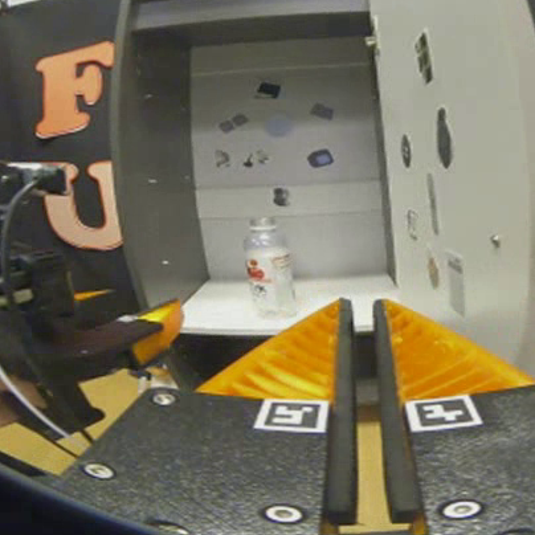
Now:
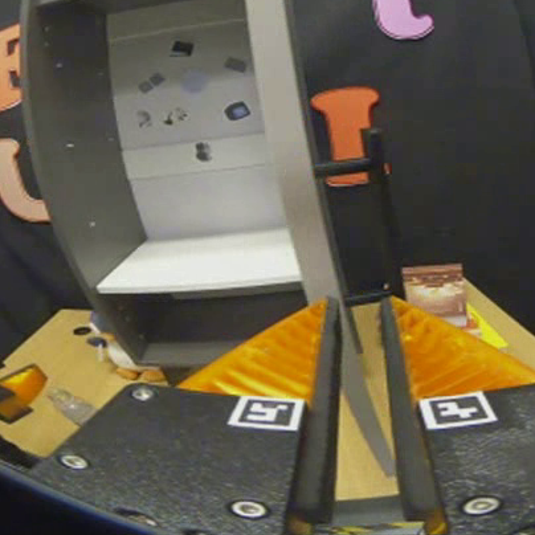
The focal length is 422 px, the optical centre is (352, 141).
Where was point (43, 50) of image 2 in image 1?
[134, 77]
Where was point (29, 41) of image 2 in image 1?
[123, 66]
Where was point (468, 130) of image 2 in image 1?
out of view
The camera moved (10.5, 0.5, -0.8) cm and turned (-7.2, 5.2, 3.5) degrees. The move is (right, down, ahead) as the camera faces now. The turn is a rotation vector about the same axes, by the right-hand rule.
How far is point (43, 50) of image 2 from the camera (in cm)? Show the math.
Same point in image 1: (134, 77)
Lens distortion: too large to triangulate
Depth ≈ 54.2 cm
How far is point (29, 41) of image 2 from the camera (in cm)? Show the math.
Same point in image 1: (123, 66)
Lens distortion: too large to triangulate
Depth ≈ 50.2 cm
